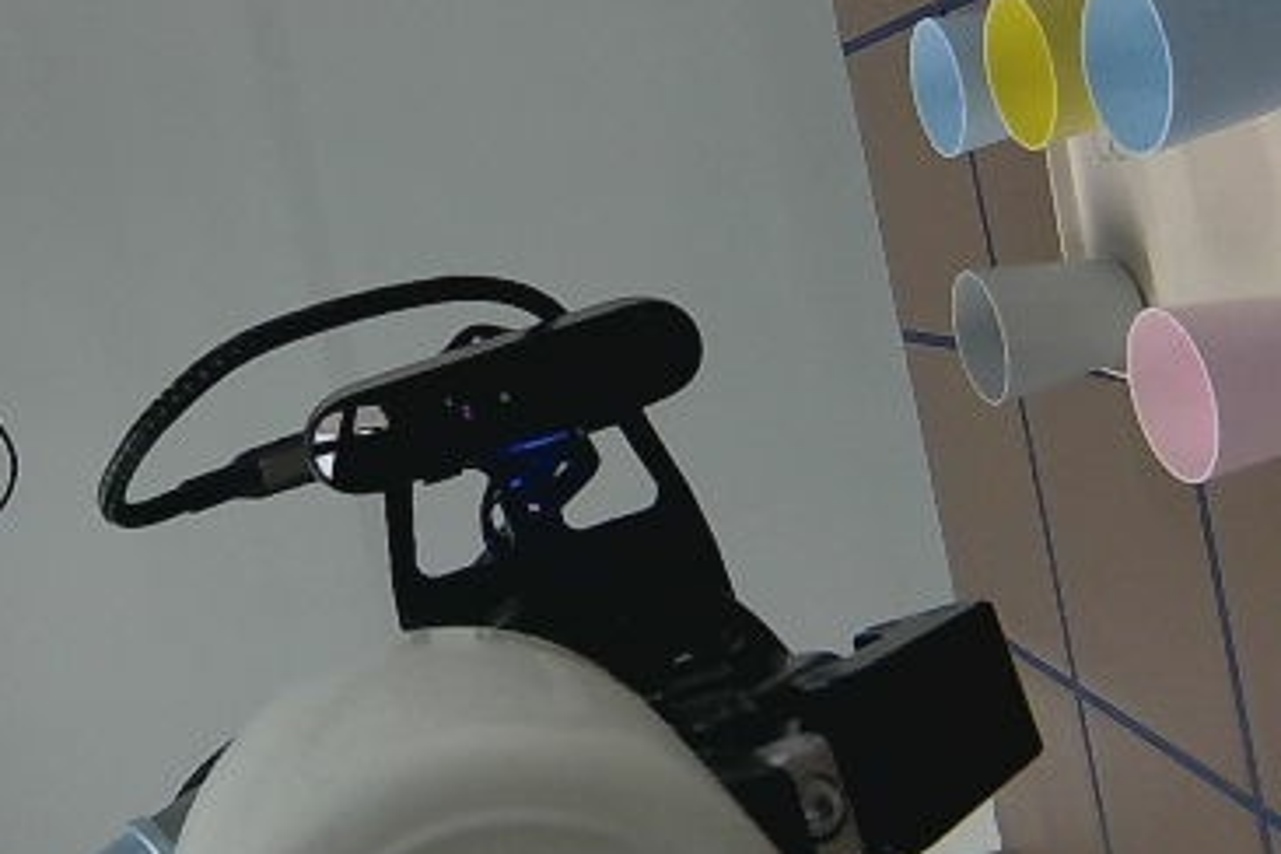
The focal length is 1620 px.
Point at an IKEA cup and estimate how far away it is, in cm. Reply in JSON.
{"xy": [1261, 379], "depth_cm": 65.3}
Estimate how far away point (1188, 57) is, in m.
0.628
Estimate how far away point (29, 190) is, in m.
2.270
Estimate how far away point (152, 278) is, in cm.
227.6
